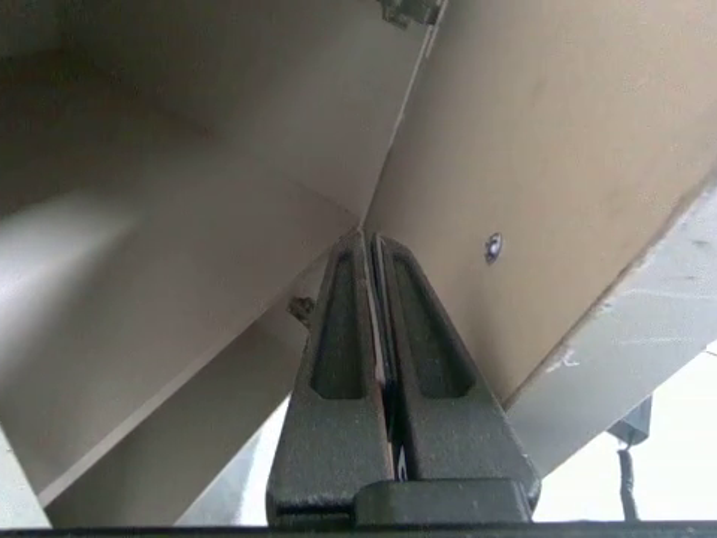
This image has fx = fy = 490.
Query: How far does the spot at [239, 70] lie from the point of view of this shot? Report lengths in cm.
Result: 51.7 cm
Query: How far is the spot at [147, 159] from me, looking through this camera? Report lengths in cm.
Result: 50.6 cm
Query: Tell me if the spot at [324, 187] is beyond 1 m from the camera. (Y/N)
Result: N
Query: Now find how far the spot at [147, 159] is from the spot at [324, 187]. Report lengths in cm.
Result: 19.1 cm
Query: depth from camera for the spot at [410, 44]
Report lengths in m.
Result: 0.424 m
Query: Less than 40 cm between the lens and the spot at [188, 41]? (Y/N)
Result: N
